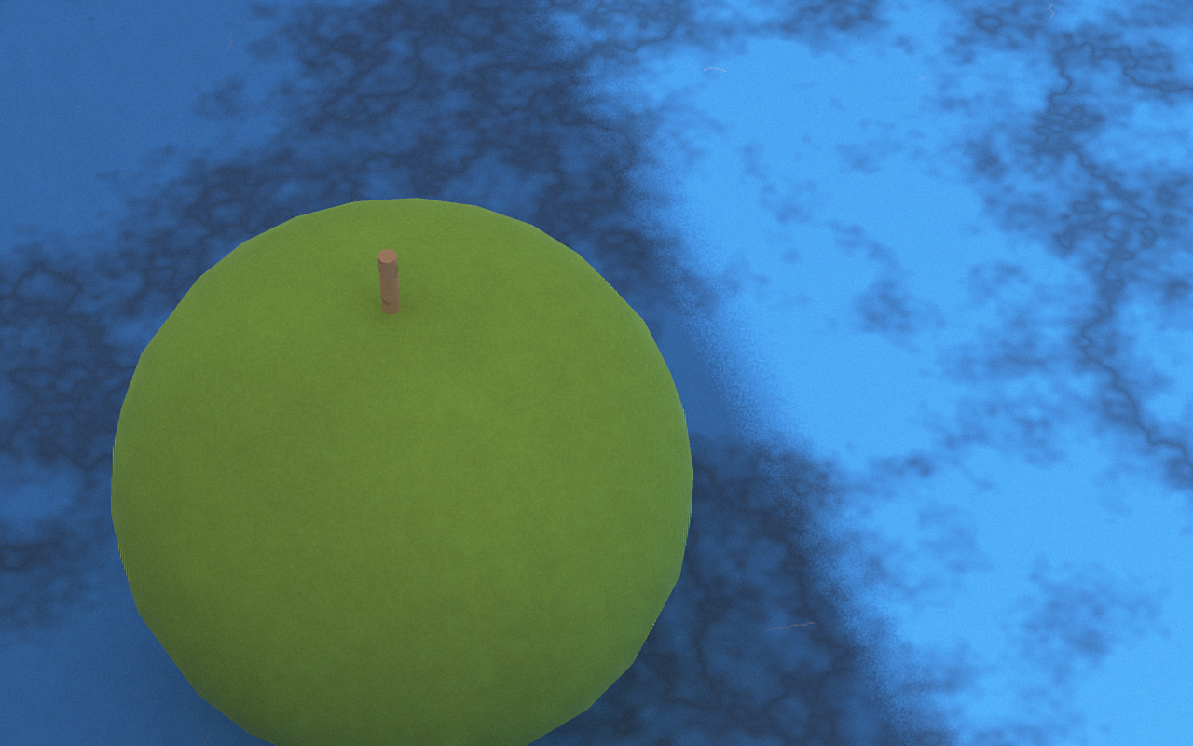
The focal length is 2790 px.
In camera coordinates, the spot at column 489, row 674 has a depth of thirty-seven centimetres.
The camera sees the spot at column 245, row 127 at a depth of fifty centimetres.
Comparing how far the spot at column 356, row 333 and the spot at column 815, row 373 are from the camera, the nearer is the spot at column 356, row 333.
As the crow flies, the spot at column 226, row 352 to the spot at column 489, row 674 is six centimetres.
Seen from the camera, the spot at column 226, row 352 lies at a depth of thirty-seven centimetres.
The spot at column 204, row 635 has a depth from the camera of thirty-eight centimetres.
